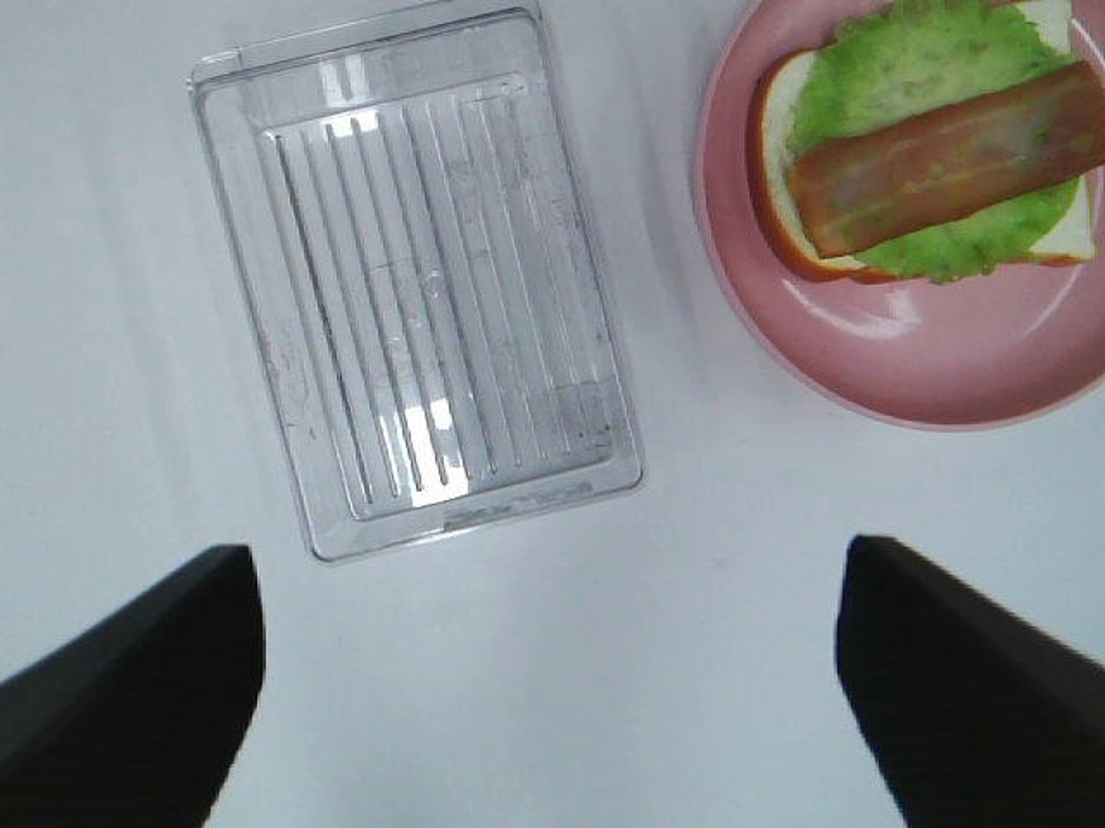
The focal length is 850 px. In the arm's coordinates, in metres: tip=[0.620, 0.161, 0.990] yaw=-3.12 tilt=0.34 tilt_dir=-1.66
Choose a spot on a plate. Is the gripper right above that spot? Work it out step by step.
Plate: at (979, 352)
Going straight down, the gripper lands at: (515, 436)
Gap right in the picture ~ 0.200 m
Gap up in the picture ~ 0.040 m
Picture right, in the arm's axes = (cos(yaw), sin(yaw)) = (cos(-3.12), sin(-3.12)) = (-1.000, -0.022)
Picture up, in the arm's axes = (-sin(yaw), cos(yaw)) = (0.022, -1.000)
Move = gap right * picture right + gap up * picture up = 0.200 * (-1.000, -0.022) + 0.040 * (0.022, -1.000) = (-0.199, -0.044) m
Goal = tip + move = (0.620, 0.161) + (-0.199, -0.044) = (0.421, 0.117) m
Distance to move = sqrt((-0.199)**2 + (-0.044)**2) = 0.204 m
Lined up (within 0.02 m)? 0.204 >= 0.02, so no
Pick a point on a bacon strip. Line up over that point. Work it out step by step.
Bacon strip: at (957, 159)
Going straight down, the gripper lands at: (515, 436)
Gap right in the picture ~ 0.172 m
Gap up in the picture ~ 0.115 m
Picture right, in the arm's axes = (cos(yaw), sin(yaw)) = (cos(-3.12), sin(-3.12)) = (-1.000, -0.022)
Picture up, in the arm's axes = (-sin(yaw), cos(yaw)) = (0.022, -1.000)
Move = gap right * picture right + gap up * picture up = 0.172 * (-1.000, -0.022) + 0.115 * (0.022, -1.000) = (-0.169, -0.119) m
Goal = tip + move = (0.620, 0.161) + (-0.169, -0.119) = (0.451, 0.042) m
Distance to move = sqrt((-0.169)**2 + (-0.119)**2) = 0.207 m
Lined up before moving (within 0.02 m)? 0.207 >= 0.02, so no
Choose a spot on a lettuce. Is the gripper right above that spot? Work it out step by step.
Lettuce: at (910, 59)
Going straight down, the gripper lands at: (515, 436)
Gap right in the picture ~ 0.154 m
Gap up in the picture ~ 0.157 m
Picture right, in the arm's axes = (cos(yaw), sin(yaw)) = (cos(-3.12), sin(-3.12)) = (-1.000, -0.022)
Picture up, in the arm's axes = (-sin(yaw), cos(yaw)) = (0.022, -1.000)
Move = gap right * picture right + gap up * picture up = 0.154 * (-1.000, -0.022) + 0.157 * (0.022, -1.000) = (-0.151, -0.160) m
Goal = tip + move = (0.620, 0.161) + (-0.151, -0.160) = (0.469, 0.001) m
Distance to move = sqrt((-0.151)**2 + (-0.160)**2) = 0.220 m
Lined up (within 0.02 m)? 0.220 >= 0.02, so no
